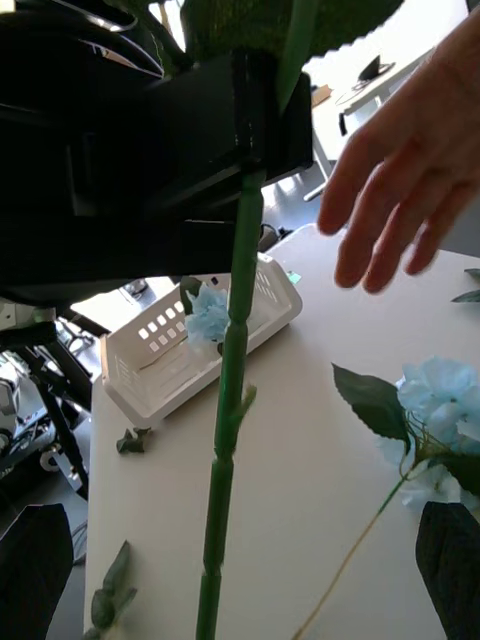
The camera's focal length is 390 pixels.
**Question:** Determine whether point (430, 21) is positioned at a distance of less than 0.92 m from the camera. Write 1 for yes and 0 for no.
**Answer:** 0

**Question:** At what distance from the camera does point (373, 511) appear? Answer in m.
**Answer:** 0.389 m

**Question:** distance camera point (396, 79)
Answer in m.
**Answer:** 2.238 m

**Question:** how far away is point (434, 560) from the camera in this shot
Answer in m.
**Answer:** 0.091 m

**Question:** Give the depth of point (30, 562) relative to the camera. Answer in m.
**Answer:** 0.081 m

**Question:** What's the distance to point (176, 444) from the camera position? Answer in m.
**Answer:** 0.636 m

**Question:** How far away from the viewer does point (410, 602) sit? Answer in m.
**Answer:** 0.317 m

